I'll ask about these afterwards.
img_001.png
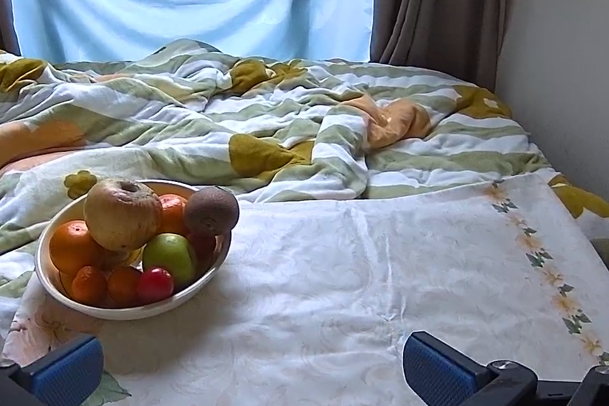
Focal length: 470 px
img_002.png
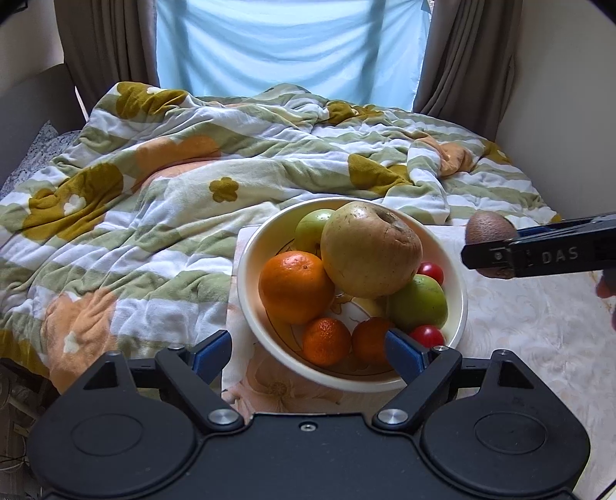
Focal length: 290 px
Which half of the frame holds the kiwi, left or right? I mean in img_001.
left
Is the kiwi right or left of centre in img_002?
right
